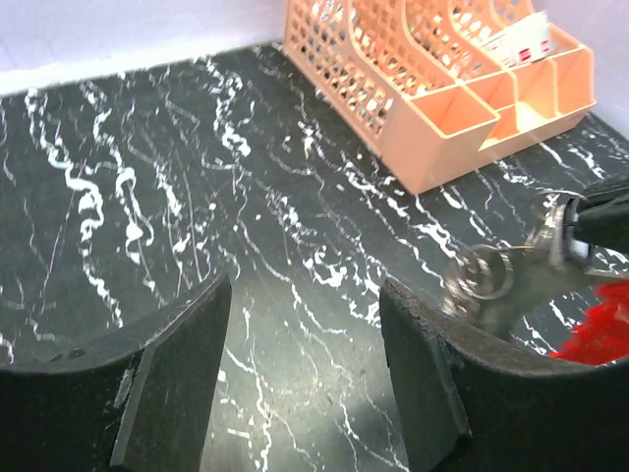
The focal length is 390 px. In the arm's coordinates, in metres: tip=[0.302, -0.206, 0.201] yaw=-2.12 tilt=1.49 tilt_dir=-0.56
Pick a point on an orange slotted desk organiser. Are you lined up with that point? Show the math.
Orange slotted desk organiser: pixel (403, 69)
Spot straight below the gripper: (269, 401)
Error right in the picture ≈ 0.146 m
Error up in the picture ≈ 0.401 m
Picture right, in the arm's axes = (cos(yaw), sin(yaw)) = (cos(-2.12), sin(-2.12)) = (-0.522, -0.853)
Picture up, in the arm's axes = (-sin(yaw), cos(yaw)) = (0.853, -0.522)
Move = error right × picture right + error up × picture up = 0.146 × (-0.522, -0.853) + 0.401 × (0.853, -0.522) = (0.266, -0.334) m
Goal = tip + move = (0.302, -0.206) + (0.266, -0.334) = (0.568, -0.540) m
Length of the move = √(0.266² + (-0.334)²) = 0.427 m
Lined up (within 0.02 m)? 0.427 ≥ 0.02, so no
